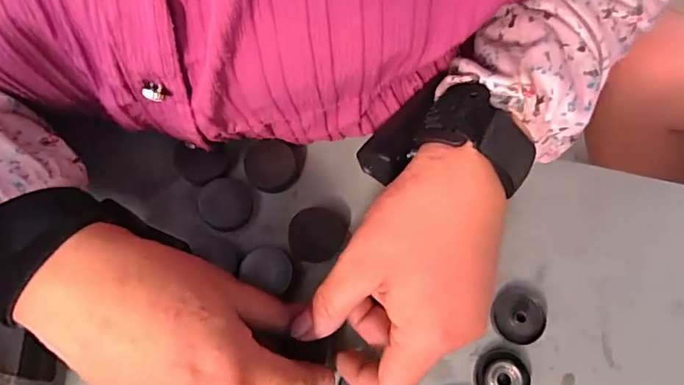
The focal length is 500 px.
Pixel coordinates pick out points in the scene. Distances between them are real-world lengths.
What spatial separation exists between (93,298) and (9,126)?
101 mm

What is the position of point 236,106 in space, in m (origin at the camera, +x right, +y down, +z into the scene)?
(-0.054, -0.043, 0.251)

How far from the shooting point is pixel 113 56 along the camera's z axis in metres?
0.21

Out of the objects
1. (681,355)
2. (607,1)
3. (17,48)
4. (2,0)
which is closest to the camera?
(2,0)

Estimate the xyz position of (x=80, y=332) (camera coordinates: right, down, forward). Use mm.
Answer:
(-111, 59, 209)

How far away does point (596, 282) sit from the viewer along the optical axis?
1.051 feet

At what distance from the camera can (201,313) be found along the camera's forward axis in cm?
21.4

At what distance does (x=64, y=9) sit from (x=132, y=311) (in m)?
0.12

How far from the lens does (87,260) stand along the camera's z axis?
211 mm

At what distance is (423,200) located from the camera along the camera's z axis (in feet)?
0.78

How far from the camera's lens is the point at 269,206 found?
32.7cm

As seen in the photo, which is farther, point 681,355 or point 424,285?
point 681,355

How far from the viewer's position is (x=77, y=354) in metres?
0.21

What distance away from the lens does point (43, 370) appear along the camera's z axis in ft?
0.95

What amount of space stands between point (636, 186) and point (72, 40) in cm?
33.9

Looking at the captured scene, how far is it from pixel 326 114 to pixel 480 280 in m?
0.12

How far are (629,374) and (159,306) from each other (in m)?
0.28

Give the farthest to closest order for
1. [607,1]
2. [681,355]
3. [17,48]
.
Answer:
1. [681,355]
2. [607,1]
3. [17,48]

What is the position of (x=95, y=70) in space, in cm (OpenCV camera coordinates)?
(-11.0, -5.5, 22.1)

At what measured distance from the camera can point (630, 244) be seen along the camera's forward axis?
32.6 cm

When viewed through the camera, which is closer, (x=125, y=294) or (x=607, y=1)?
(x=125, y=294)

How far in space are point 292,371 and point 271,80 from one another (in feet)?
0.46

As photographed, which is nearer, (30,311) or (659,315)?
(30,311)
